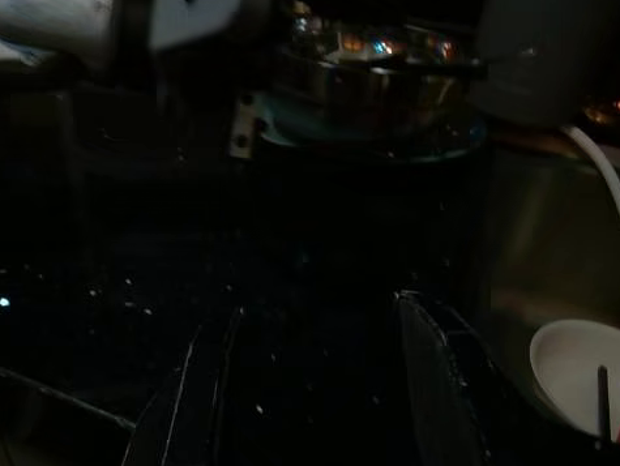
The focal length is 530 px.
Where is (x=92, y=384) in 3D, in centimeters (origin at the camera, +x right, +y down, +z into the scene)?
(-8.6, 5.9, 20.3)

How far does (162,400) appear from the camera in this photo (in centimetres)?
7.8

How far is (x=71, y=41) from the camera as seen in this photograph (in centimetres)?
21.5

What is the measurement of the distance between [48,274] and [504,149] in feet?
1.304

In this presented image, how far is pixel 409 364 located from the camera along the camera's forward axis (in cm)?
10.4

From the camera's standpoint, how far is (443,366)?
0.279 feet

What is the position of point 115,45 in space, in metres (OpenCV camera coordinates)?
(-0.081, -0.079, 0.215)

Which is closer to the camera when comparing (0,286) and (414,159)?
(0,286)

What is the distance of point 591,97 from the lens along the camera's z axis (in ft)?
1.642

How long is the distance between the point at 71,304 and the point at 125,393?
0.064 m

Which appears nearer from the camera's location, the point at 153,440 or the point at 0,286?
the point at 153,440

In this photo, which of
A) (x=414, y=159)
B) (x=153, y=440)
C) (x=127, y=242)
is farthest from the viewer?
(x=414, y=159)

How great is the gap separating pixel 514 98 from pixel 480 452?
0.456 meters

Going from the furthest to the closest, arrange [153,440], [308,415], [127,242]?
[127,242]
[308,415]
[153,440]

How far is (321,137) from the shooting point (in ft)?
1.313

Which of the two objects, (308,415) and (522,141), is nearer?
(308,415)

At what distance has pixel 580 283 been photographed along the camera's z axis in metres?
0.499

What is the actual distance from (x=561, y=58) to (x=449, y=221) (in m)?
0.189

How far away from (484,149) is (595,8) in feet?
0.440

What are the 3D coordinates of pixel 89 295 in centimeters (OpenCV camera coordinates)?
(-10.6, 3.0, 24.8)

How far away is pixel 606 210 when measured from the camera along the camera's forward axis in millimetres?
480

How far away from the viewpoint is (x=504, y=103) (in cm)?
47.8
